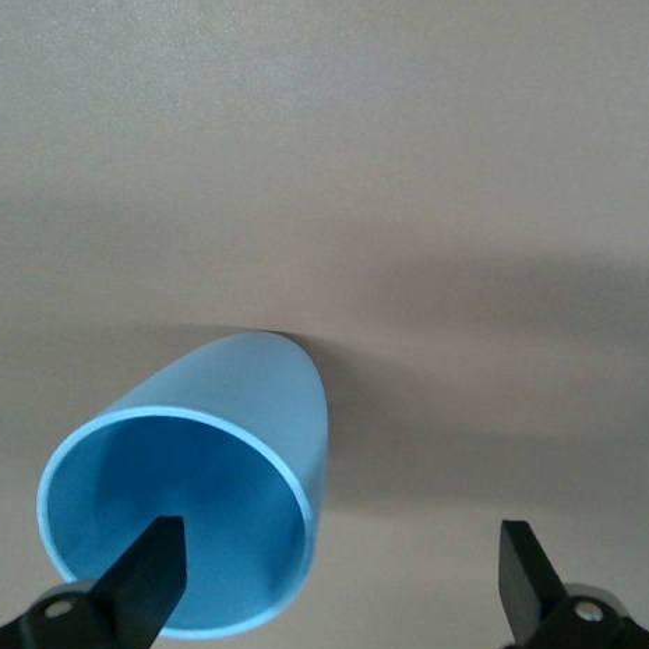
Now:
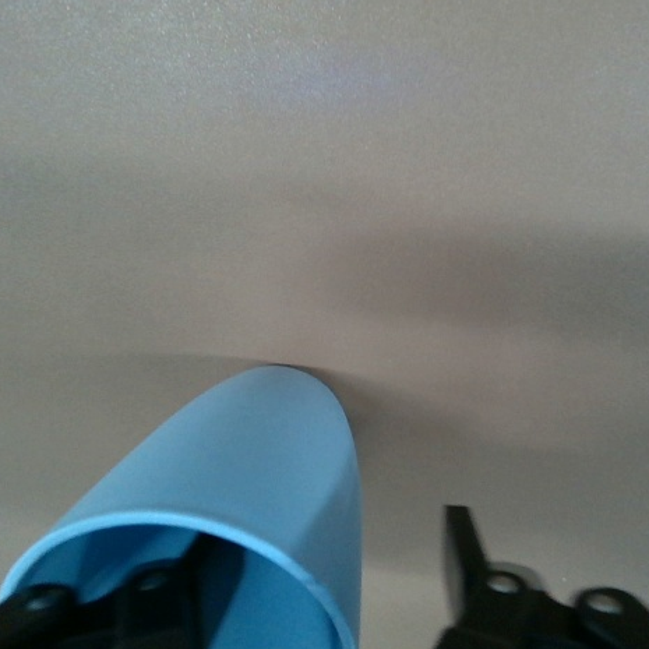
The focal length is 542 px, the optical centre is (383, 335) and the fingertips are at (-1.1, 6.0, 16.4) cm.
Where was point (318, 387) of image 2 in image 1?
[297, 349]
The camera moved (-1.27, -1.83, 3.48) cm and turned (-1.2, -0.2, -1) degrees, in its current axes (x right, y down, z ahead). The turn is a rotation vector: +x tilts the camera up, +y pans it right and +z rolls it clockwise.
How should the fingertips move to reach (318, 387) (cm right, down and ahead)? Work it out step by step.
Same point in image 1: (297, 349)
Lens distortion: small
Without the rotation = (297, 349) rotated by (1.2, 0.2, 1) degrees = (299, 336)
Shift in y = 336 - 387 = -51 px
Pixels from centre = 336 - 335 = 1 px
Depth = (focal length * move down - pixels from centre * move ahead) / shift = (542 * (-1.83) - 1 * 3.48) / (-51) = (-991.86 - 3.48) / (-51) = -995.34 / (-51) = 19.5 cm
Right of the camera = (x - centre x) * depth / focal length = (318 - 383) * 19.5 / 542 = -2.3 cm
Down from the camera = (y - centre y) * depth / focal length = (387 - 335) * 19.5 / 542 = 1.9 cm
From the fingertips = (right, down, depth) - fingertips = (-2.3, 1.9, 19.5) - (-1.1, 6.0, 16.4) = (-1.2, -4.1, 3.1) cm
Between the fingers? no
